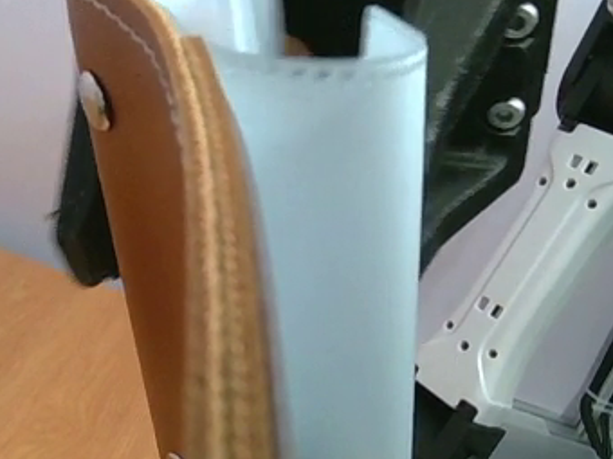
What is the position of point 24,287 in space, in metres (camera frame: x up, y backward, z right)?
(-0.059, -0.706, -0.292)

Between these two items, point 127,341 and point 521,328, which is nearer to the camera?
point 521,328

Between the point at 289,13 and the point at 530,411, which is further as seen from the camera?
the point at 530,411

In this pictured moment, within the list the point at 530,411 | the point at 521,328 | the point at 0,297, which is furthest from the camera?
the point at 530,411

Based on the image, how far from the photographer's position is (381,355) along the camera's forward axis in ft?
0.32

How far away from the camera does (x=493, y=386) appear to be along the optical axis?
44.5 cm

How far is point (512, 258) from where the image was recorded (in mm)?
457

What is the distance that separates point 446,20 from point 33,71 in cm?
70.7

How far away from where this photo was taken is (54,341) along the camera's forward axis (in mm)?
636

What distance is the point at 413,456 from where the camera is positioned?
45.0cm

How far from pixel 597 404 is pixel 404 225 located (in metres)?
0.79

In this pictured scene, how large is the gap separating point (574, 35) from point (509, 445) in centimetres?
40.8

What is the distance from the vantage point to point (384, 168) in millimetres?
89

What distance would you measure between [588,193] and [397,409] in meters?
0.38

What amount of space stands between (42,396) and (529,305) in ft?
1.25

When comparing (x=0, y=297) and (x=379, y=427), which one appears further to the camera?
(x=0, y=297)

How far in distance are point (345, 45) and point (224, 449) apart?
124 millimetres

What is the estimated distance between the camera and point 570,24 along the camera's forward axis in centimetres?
68.9

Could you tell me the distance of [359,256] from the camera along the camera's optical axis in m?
0.09

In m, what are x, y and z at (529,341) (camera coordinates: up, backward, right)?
(-0.071, -0.452, 0.139)

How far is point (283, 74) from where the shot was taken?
0.09m

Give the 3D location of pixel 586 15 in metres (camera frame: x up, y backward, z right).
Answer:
(0.199, -0.685, 0.259)

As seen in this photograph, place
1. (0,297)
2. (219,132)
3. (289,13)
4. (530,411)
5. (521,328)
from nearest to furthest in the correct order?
(219,132)
(289,13)
(521,328)
(0,297)
(530,411)
